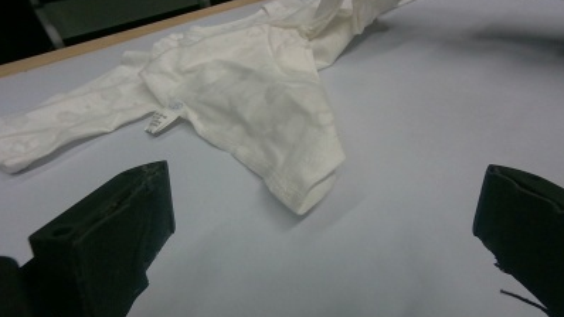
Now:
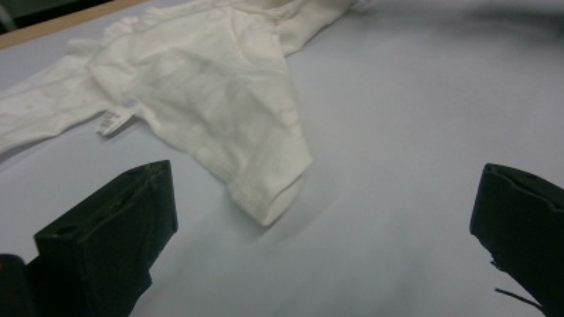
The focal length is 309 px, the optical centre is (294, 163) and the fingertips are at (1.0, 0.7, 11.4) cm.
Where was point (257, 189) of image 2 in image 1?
[293, 181]
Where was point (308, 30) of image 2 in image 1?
[338, 46]
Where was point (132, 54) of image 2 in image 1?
[179, 64]
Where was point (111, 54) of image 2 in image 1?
[161, 64]
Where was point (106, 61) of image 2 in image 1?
[157, 70]
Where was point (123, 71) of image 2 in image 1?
[171, 78]
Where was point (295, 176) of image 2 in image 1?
[329, 170]
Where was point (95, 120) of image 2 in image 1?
[145, 120]
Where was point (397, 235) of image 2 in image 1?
[415, 233]
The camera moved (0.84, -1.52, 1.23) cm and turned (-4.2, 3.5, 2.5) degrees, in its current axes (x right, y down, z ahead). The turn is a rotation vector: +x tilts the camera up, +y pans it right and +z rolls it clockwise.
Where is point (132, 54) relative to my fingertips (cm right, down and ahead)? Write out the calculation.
Match in image 1: (179, 64)
Lens distortion: small
With the camera's turn undone = (179, 64) rotated by (4.2, -3.5, -2.5) degrees = (149, 41)
Parallax in x = 149 - 132 = 17 px
Pixels from centre = 149 - 294 = -145 px
Depth = (focal length * move right - pixels from centre * move ahead) / parallax = (309 * 0.84 - (-145) * 1.23) / 17 = (259.56 - (-178.35)) / 17 = 437.91 / 17 = 25.8 cm
Right of the camera: about -13.7 cm
Down from the camera: about -9.2 cm
From the fingertips = (right, down, depth) - fingertips = (-13.7, -9.2, 25.8) - (1.0, 0.7, 11.4) = (-14.7, -9.9, 14.4) cm
Between the fingers? no
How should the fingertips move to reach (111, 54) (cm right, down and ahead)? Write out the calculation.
Match in image 1: (161, 64)
Lens distortion: small
With the camera's turn undone = (161, 64) rotated by (4.2, -3.5, -2.5) degrees = (129, 42)
Parallax in x = 129 - 111 = 18 px
Pixels from centre = 129 - 294 = -165 px
Depth = (focal length * move right - pixels from centre * move ahead) / parallax = (309 * 0.84 - (-165) * 1.23) / 18 = (259.56 - (-202.95)) / 18 = 462.51 / 18 = 25.7 cm
Right of the camera: about -15.5 cm
Down from the camera: about -9.2 cm
From the fingertips = (right, down, depth) - fingertips = (-15.5, -9.2, 25.7) - (1.0, 0.7, 11.4) = (-16.5, -9.9, 14.3) cm
Between the fingers? no
